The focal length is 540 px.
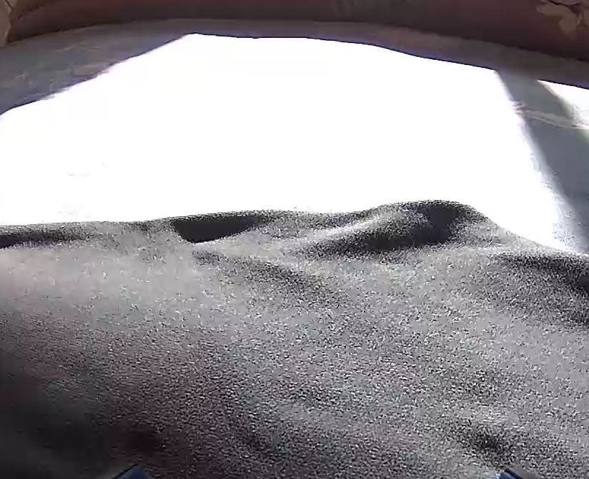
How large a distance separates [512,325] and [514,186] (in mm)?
158

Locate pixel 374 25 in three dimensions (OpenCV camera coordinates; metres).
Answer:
(0.134, -0.385, 0.914)

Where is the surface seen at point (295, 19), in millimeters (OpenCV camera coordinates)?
(-3, -428, 994)

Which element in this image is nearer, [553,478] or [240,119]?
[553,478]

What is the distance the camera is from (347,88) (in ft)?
1.701

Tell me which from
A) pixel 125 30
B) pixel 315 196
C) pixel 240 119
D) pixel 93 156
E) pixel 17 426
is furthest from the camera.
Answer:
pixel 125 30

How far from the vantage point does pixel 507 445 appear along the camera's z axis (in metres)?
0.149

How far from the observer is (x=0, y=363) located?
18.4cm

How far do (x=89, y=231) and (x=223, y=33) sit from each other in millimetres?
668

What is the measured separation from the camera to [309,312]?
0.203 metres

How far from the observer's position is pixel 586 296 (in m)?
0.204

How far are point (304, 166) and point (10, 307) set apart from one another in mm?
202

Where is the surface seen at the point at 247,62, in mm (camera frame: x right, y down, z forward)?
(-58, -215, 632)

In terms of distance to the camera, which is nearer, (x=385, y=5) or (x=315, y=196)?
(x=315, y=196)

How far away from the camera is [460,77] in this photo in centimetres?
57.5

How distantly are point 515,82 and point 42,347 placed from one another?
1.866 ft

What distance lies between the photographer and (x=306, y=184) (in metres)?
0.328

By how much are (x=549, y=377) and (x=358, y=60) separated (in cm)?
52.9

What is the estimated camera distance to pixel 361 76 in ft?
1.845

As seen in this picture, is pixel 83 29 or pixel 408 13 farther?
pixel 83 29

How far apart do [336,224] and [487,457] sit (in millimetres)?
131

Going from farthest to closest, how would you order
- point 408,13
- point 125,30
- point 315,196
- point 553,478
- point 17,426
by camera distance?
point 125,30
point 408,13
point 315,196
point 17,426
point 553,478

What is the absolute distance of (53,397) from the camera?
0.169 meters
